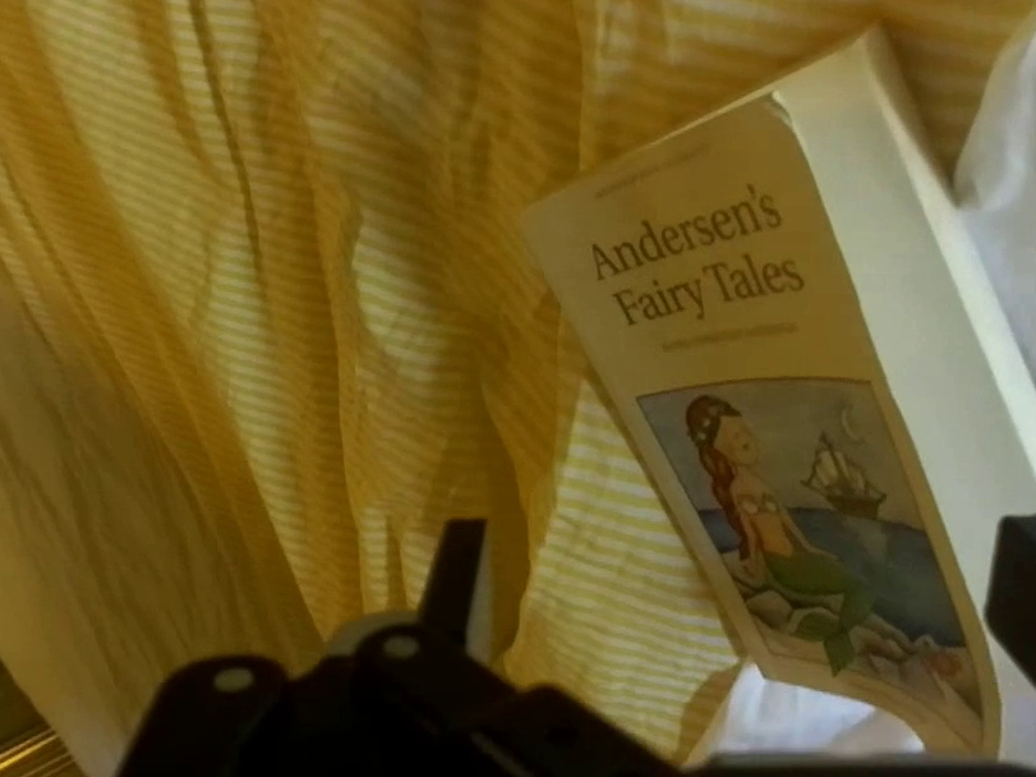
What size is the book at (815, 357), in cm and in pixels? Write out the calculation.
Real size ≈ 17.8 cm
Edges: (696, 120), (1001, 724)
Size in the image = sqrt((1001 - 696)^2 + (724 - 120)^2) = 677 px
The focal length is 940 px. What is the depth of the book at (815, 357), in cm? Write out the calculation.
Depth = focal length * real size / size in the image = 940 * 17.8 / 677 = 24.7 cm
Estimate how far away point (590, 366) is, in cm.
32.7
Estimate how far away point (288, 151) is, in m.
0.493
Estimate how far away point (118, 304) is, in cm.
72.9
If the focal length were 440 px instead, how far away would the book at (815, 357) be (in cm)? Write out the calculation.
Depth = focal length * real size / size in the image = 440 * 17.8 / 677 = 11.6 cm
